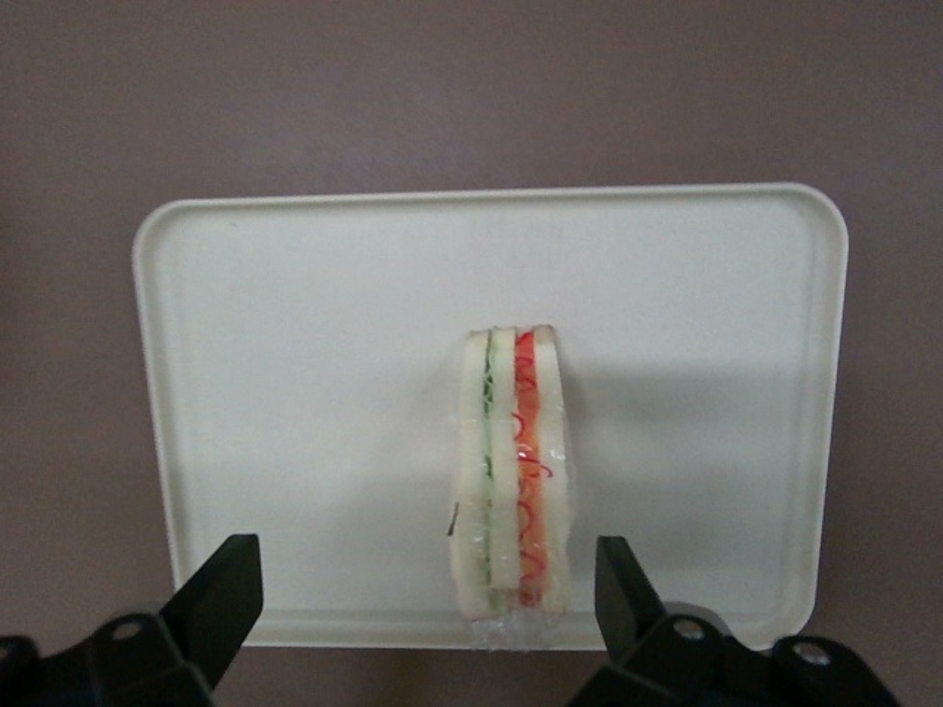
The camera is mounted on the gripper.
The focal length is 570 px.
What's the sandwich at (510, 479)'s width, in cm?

about 5.3 cm

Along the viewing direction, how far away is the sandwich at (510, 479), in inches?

about 10.1 in

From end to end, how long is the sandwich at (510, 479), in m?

about 0.143 m

